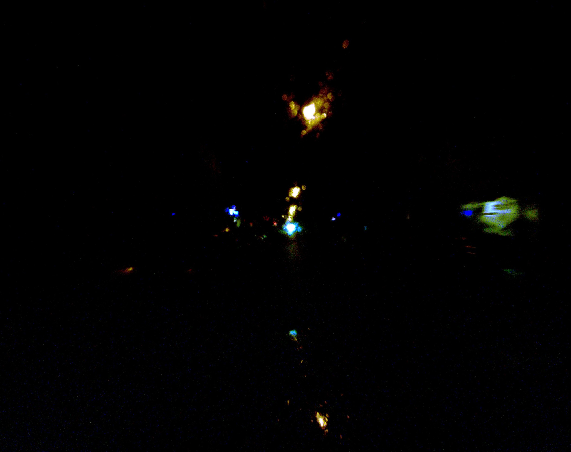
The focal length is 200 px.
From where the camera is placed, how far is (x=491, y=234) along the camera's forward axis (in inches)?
370

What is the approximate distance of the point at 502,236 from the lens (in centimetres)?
877

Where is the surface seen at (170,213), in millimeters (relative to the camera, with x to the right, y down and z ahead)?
(-5589, -709, 9636)

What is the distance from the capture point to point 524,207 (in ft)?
27.5

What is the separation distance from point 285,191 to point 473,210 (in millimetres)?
35436

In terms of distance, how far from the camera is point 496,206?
10848 mm

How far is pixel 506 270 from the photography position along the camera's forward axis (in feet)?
14.1

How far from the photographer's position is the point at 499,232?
29.2 feet

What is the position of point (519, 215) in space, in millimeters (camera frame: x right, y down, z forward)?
(9439, -493, 8121)

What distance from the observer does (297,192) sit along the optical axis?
39628 millimetres

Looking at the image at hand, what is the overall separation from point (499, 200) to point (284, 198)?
34.9 metres

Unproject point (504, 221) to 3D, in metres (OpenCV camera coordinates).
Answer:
(9.45, -0.27, 8.69)

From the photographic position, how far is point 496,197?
8.90 meters

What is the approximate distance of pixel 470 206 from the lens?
10870 mm
